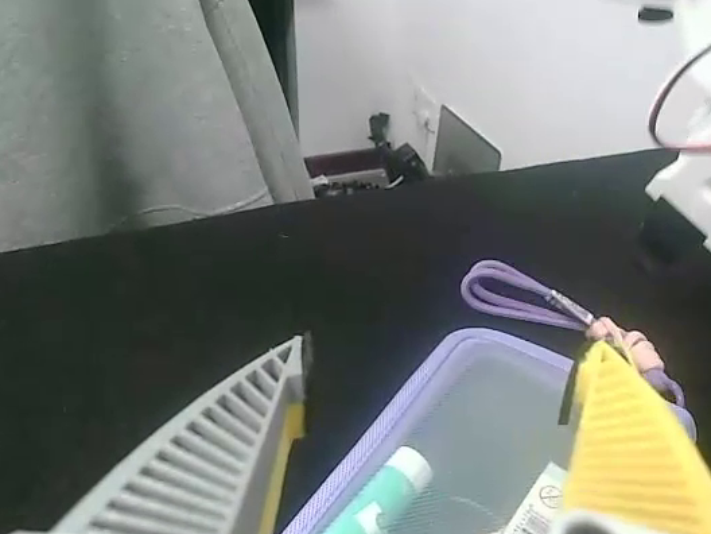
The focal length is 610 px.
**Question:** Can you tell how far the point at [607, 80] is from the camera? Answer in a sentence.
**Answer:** The z-distance from the camera to the point at [607, 80] is 86.8 cm.

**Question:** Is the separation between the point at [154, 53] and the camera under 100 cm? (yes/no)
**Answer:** Yes

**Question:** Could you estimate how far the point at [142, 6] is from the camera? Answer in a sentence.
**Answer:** The distance between the lens and the point at [142, 6] is 49.6 cm.

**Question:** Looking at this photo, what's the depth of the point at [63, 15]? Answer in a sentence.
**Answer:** Measured from the camera, the point at [63, 15] is 47.6 cm away.

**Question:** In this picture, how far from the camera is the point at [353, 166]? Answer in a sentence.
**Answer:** The distance from the camera to the point at [353, 166] is 156.2 cm.

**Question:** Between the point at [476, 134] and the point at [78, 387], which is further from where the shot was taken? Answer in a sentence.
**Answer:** Of the pair the point at [78, 387] and the point at [476, 134], the one farther out is the point at [476, 134].

